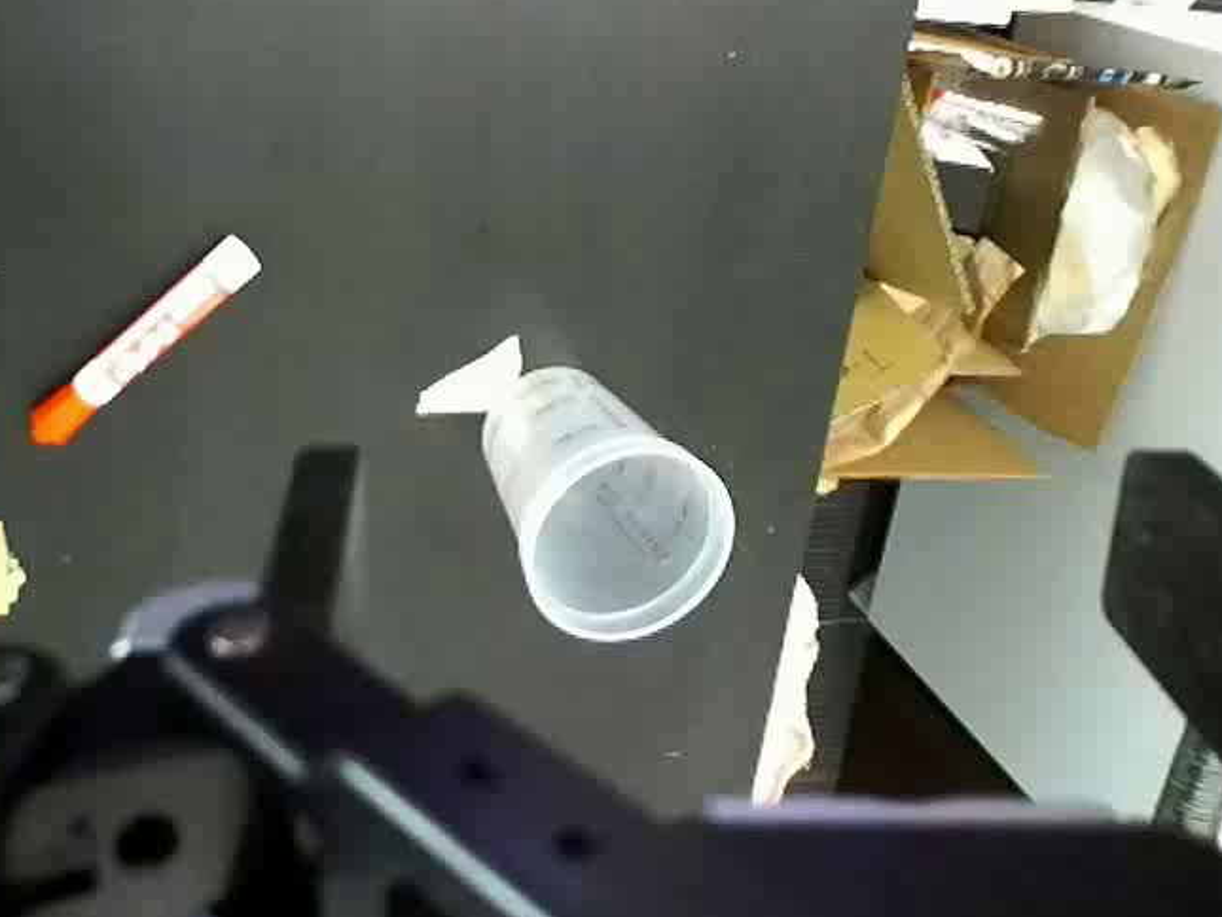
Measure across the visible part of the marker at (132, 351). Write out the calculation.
Physical size ≈ 12.8 cm
Edge pixels: (32, 441), (249, 249)
Size in pixels = √((249 − 32)² + (441 − 249)²) = 290 px
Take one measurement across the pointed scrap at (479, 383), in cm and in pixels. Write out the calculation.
Physical size ≈ 5.4 cm
Edge pixels: (426, 416), (521, 359)
Size in pixels = √((521 − 426)² + (416 − 359)²) = 111 px
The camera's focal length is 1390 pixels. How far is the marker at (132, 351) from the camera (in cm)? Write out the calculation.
Distance = focal length × physical size ÷ size in pixels = 1390 × 12.8 ÷ 290 = 61.4 cm
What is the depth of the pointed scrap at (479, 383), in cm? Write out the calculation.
Distance = focal length × physical size ÷ size in pixels = 1390 × 5.4 ÷ 111 = 67.6 cm
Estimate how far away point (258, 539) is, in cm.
67.1
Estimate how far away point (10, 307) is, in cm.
59.1
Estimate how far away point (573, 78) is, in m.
0.62
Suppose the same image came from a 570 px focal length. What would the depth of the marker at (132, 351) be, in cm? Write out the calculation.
Distance = focal length × physical size ÷ size in pixels = 570 × 12.8 ÷ 290 = 25.2 cm
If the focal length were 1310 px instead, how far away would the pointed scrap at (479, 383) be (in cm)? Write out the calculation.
Distance = focal length × physical size ÷ size in pixels = 1310 × 5.4 ÷ 111 = 63.7 cm
